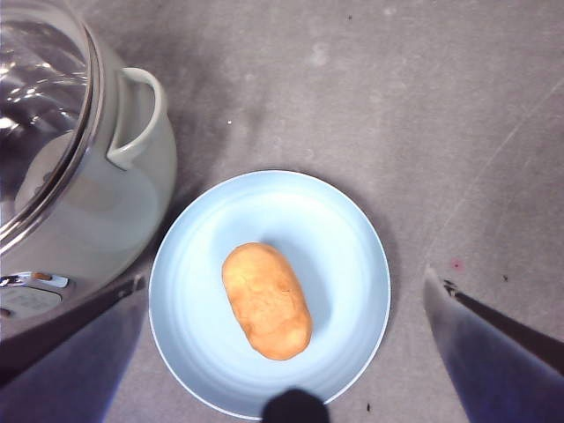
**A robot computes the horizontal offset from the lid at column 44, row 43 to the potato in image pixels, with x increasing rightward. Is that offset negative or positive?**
positive

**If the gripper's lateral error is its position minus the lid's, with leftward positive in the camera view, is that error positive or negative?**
negative

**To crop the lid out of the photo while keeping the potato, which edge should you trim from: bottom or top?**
top

